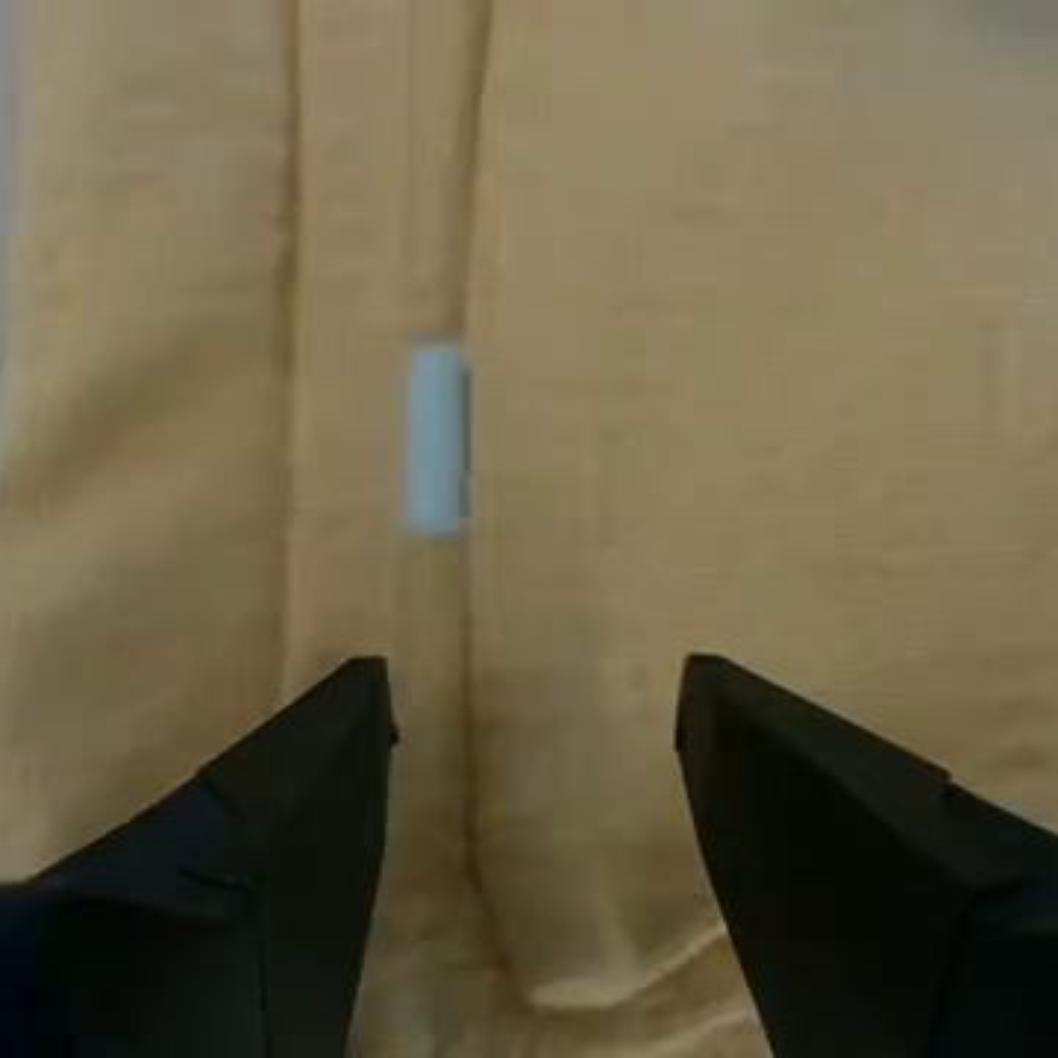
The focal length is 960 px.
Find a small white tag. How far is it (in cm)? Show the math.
Pixel: (439, 439)
Edge pixels: (434, 342), (434, 533)
Size in pixels = 533 − 342 = 191 px
True size ≈ 2.8 cm
Distance from the camera = focal length × true size / size in pixels = 960 × 2.8 / 191 = 14.1 cm
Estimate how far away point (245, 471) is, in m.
0.136
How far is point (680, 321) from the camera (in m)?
0.142
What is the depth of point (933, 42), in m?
0.148
